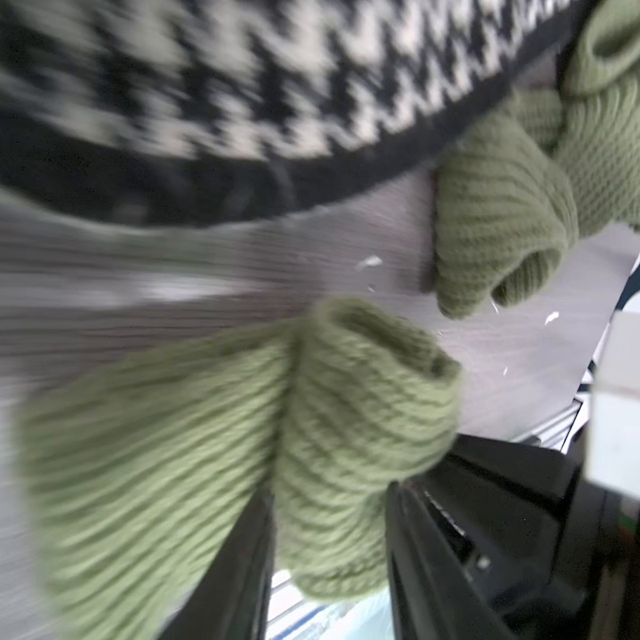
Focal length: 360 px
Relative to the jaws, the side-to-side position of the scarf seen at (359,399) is 1.0 cm right.
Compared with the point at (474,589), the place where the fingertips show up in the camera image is higher.
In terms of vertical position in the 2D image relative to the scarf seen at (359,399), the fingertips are further down.
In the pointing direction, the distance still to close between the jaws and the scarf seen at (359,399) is 2.4 cm.
